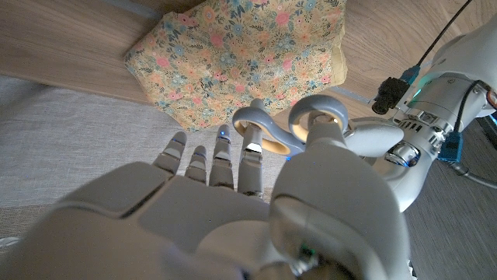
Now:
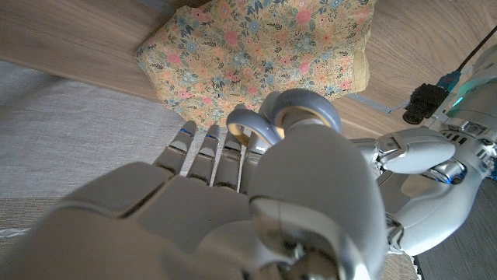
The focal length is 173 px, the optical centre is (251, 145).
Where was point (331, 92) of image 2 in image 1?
[314, 86]
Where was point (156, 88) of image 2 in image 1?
[146, 91]
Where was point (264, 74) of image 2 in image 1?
[250, 72]
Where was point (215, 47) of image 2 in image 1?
[202, 49]
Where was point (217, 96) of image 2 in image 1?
[207, 95]
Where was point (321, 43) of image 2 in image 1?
[300, 41]
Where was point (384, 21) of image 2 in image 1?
[356, 19]
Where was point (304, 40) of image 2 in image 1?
[284, 39]
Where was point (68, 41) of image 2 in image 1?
[55, 49]
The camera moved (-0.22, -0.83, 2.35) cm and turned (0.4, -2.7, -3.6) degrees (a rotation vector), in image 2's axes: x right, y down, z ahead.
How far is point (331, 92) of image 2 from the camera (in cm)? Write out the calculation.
Same point in image 1: (314, 86)
Lens distortion: small
With the camera's turn undone = (314, 86) rotated by (-0.4, 2.7, 3.6) degrees = (327, 91)
Parallax in x = 327 − 331 = -4 px, too small to triangulate
Depth ≈ 41.7 cm
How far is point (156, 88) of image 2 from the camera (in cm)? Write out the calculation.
Same point in image 1: (146, 91)
Lens distortion: small
With the camera's turn undone = (146, 91) rotated by (-0.4, 2.7, 3.6) degrees = (160, 88)
Parallax in x = 160 − 156 = 4 px, too small to triangulate
Depth ≈ 37.3 cm
